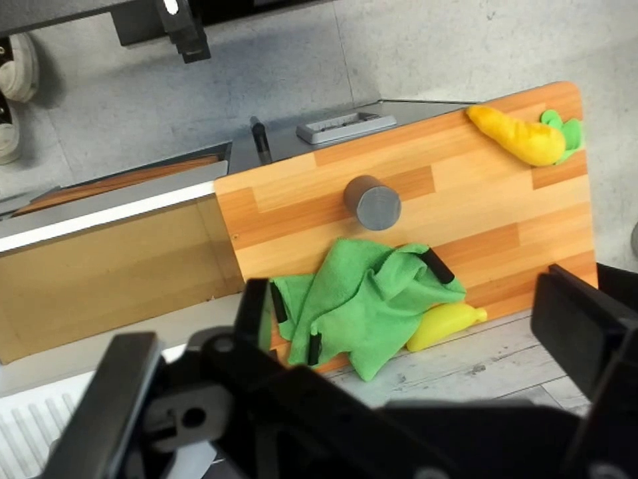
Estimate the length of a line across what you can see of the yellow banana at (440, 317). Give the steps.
Real size ≈ 3.6 cm
Edges: (435, 306), (449, 336)
Apparent size = √((449 − 435)² + (336 − 306)²) = 33 px
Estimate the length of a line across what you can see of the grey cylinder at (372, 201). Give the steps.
Real size ≈ 4.3 cm
Edges: (358, 223), (384, 184)
Apparent size = √((384 − 358)² + (223 − 184)²) = 47 px
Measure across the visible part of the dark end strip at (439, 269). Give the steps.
Real size ≈ 4.0 cm
Edges: (425, 253), (450, 281)
Apparent size = √((450 − 425)² + (281 − 253)²) = 38 px
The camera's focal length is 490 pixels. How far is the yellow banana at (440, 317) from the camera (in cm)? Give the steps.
Depth = focal length × real size / apparent size = 490 × 3.6 / 33 = 53.5 cm
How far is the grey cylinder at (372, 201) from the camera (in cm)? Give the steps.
Depth = focal length × real size / apparent size = 490 × 4.3 / 47 = 44.8 cm
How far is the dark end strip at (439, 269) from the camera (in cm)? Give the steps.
Depth = focal length × real size / apparent size = 490 × 4.0 / 38 = 51.6 cm
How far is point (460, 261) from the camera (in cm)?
55.1
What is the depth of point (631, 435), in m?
0.077
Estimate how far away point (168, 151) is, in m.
1.008
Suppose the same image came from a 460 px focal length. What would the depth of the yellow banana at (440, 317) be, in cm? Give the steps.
Depth = focal length × real size / apparent size = 460 × 3.6 / 33 = 50.2 cm
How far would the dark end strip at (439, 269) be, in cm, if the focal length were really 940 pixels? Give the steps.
Depth = focal length × real size / apparent size = 940 × 4.0 / 38 = 98.9 cm
